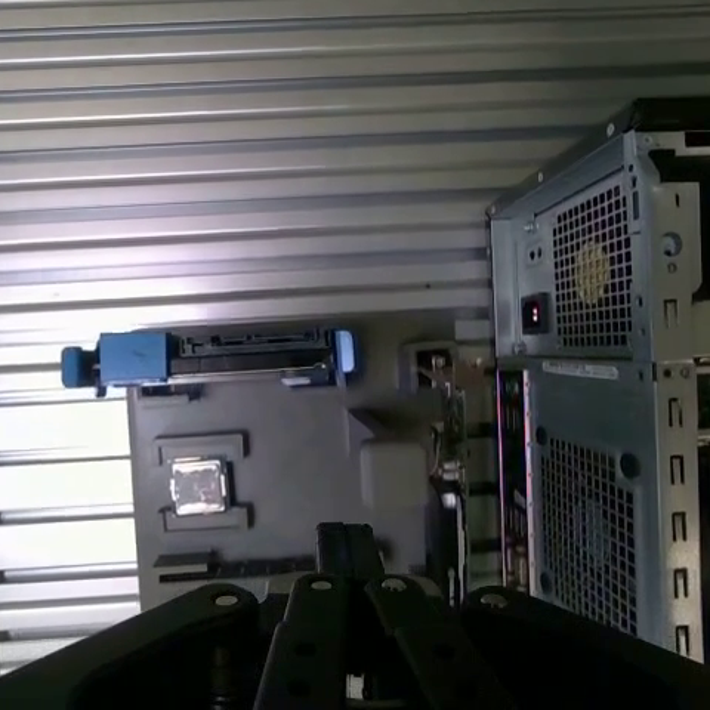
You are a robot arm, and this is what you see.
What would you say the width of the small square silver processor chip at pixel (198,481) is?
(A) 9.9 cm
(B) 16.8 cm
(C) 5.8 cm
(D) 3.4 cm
D

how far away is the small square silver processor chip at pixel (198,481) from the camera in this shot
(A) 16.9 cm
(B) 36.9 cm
B

